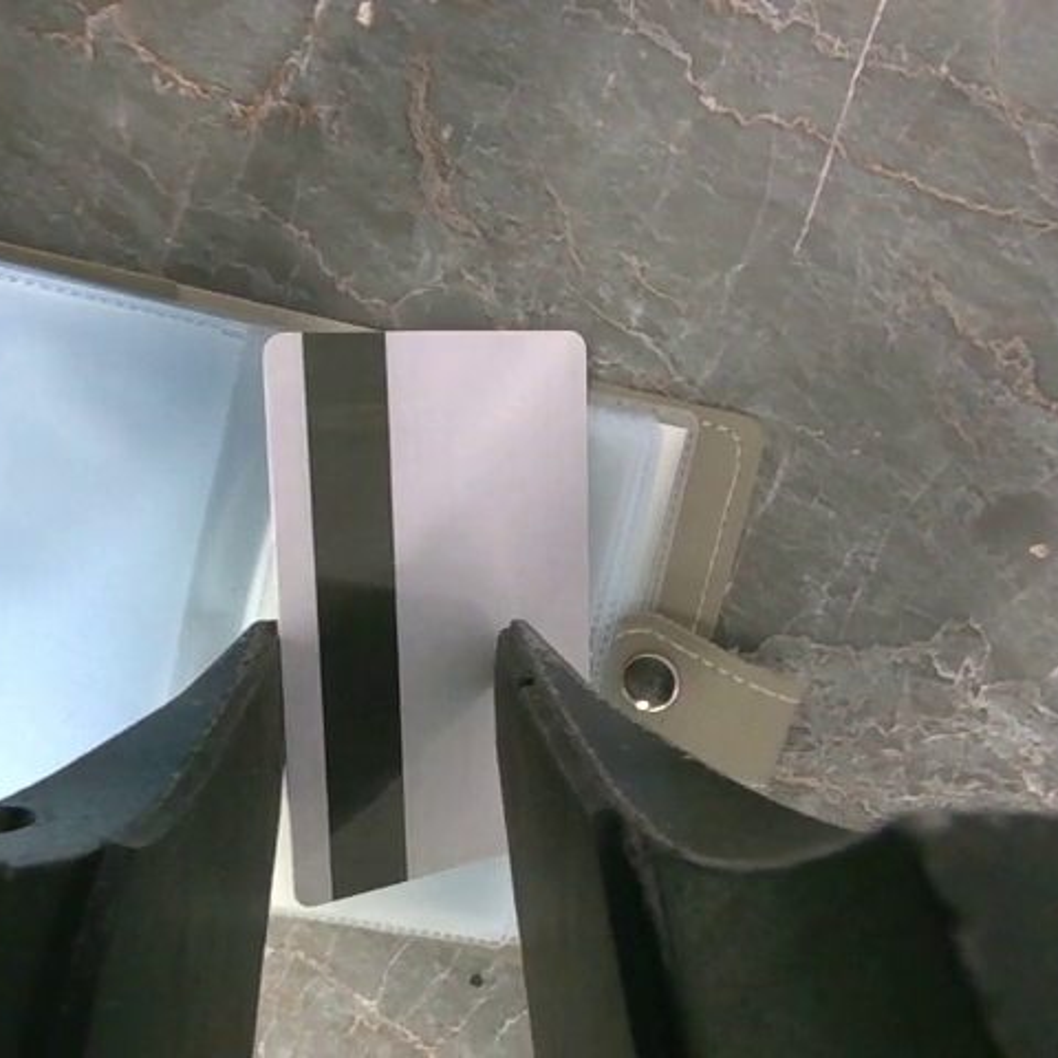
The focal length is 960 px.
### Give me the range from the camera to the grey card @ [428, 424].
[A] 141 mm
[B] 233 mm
A

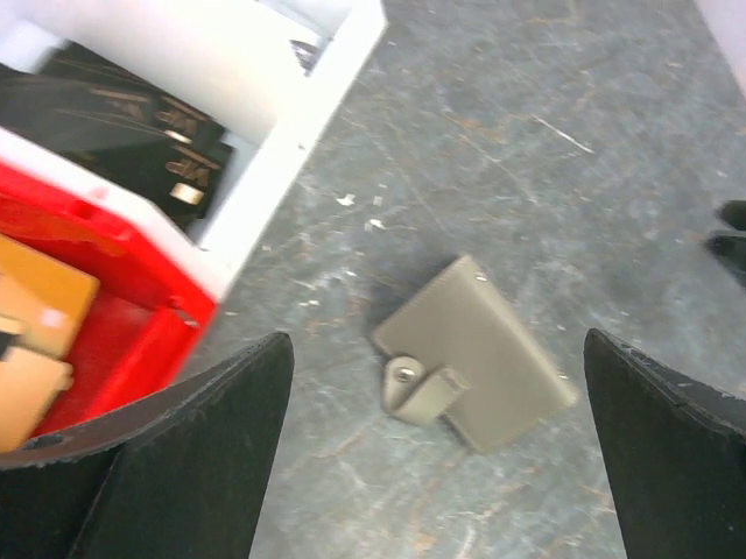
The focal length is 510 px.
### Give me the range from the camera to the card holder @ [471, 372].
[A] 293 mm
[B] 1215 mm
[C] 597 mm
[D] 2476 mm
A

